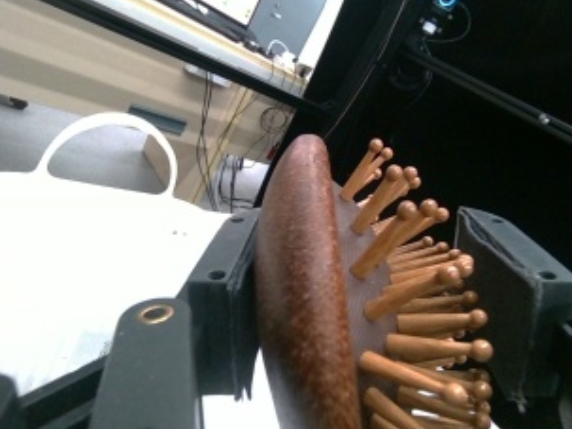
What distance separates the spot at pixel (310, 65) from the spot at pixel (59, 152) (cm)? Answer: Approximately 109.7 cm.
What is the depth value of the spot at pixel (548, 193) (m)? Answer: Approximately 1.087 m.
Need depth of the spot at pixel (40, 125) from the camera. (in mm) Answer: Approximately 1852 mm.
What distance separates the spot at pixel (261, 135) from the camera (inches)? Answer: Approximately 69.3 in.
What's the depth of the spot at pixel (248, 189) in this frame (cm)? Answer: Approximately 194.9 cm.
